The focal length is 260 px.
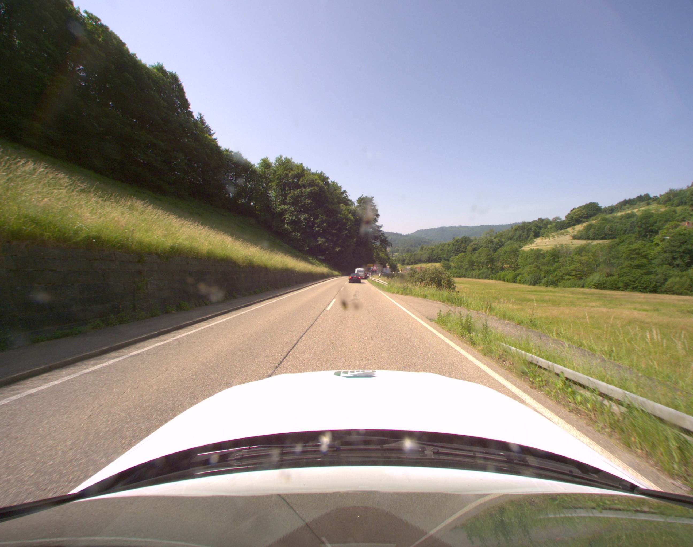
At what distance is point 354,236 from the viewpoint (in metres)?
73.4

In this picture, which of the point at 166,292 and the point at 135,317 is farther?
the point at 166,292

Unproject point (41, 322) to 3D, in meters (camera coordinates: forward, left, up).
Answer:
(5.35, 6.39, -1.04)

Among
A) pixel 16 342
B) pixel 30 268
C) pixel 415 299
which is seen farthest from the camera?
pixel 415 299

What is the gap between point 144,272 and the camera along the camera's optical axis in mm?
8122

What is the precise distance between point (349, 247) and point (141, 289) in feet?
220

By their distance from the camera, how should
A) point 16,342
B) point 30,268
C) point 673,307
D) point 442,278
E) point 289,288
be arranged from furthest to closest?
point 673,307 > point 442,278 > point 289,288 > point 30,268 > point 16,342

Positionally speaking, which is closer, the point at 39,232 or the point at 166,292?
the point at 39,232

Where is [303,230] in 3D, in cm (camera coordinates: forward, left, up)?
(6986, 1292, 1101)

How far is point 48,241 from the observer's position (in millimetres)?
5755

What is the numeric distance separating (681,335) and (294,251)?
63865 millimetres

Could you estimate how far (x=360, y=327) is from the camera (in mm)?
7152

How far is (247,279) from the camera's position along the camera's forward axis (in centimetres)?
1586

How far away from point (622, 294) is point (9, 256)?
105466mm

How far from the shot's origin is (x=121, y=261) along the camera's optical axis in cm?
752

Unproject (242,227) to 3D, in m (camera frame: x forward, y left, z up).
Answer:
(61.40, 25.73, 10.51)

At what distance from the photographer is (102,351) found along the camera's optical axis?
16.3 feet

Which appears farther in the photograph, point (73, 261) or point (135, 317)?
point (135, 317)

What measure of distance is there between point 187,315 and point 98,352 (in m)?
3.78

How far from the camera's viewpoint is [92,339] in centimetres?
563

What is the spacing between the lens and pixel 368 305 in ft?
38.8

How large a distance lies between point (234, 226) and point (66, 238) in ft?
184

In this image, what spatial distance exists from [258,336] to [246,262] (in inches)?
436
